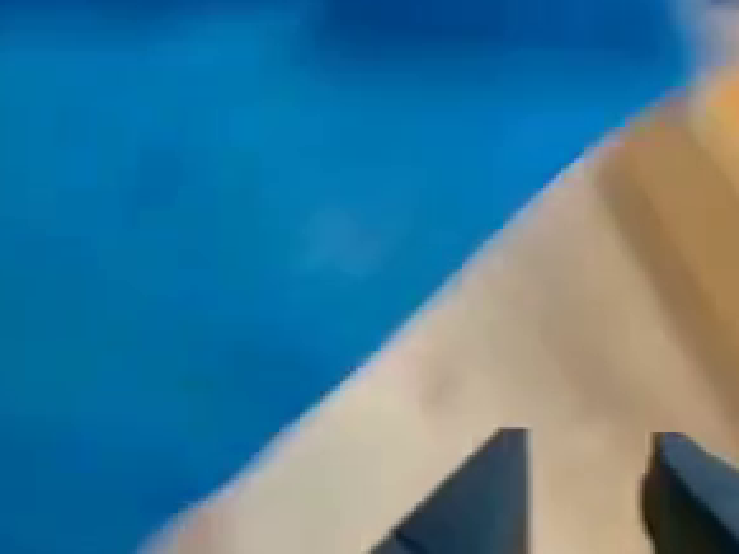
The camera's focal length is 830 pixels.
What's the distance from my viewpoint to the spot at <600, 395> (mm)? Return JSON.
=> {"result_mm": 297}
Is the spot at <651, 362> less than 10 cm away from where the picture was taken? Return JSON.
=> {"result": false}
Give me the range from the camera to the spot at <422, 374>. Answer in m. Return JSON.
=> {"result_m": 0.292}
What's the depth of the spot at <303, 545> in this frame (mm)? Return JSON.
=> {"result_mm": 241}
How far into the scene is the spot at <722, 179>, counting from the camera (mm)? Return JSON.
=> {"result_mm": 308}
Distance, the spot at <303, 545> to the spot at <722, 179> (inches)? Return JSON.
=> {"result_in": 8.2}
